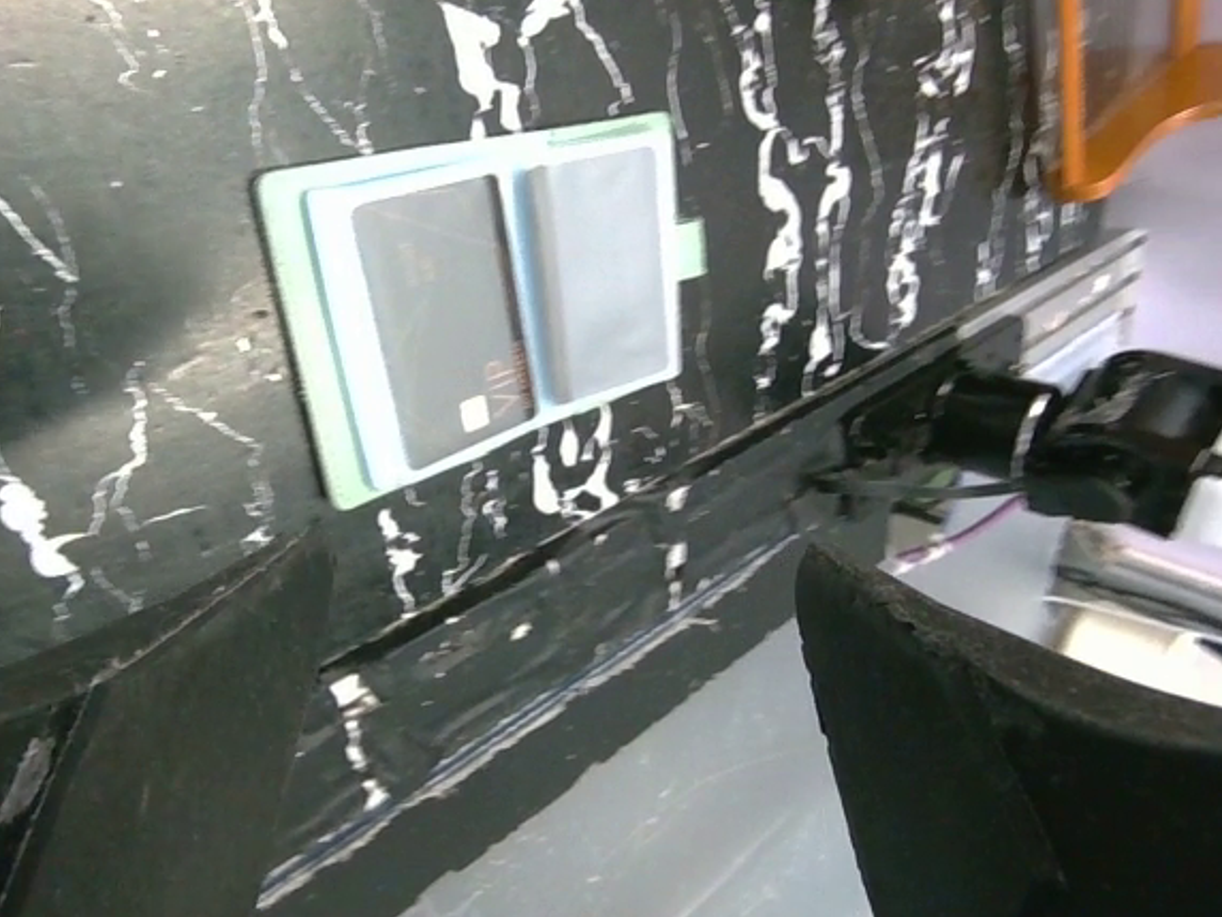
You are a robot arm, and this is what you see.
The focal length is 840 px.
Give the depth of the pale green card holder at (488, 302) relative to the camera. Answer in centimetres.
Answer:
27.5
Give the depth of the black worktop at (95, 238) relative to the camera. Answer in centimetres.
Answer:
20.8
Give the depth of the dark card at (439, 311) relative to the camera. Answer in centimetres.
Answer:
26.5
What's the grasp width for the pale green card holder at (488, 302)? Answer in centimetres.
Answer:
9.9
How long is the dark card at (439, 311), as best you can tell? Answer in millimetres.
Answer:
82
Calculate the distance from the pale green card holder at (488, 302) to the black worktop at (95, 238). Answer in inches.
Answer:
4.5
